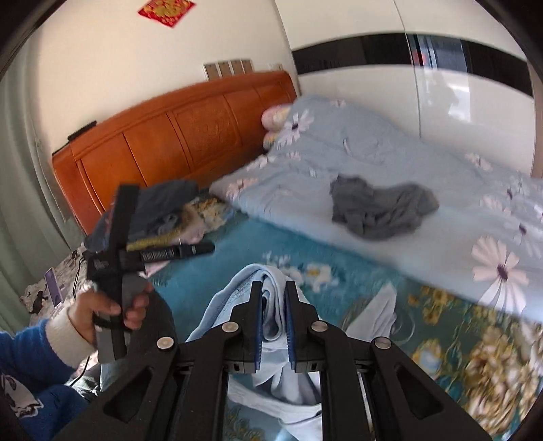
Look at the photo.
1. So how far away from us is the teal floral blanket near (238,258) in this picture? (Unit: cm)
roughly 61 cm
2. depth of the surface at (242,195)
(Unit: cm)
roughly 79 cm
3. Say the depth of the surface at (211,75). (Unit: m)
roughly 1.07 m
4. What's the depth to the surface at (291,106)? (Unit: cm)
roughly 109 cm
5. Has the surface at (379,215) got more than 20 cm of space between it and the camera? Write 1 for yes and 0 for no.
1
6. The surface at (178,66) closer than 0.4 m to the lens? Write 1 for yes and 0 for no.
0
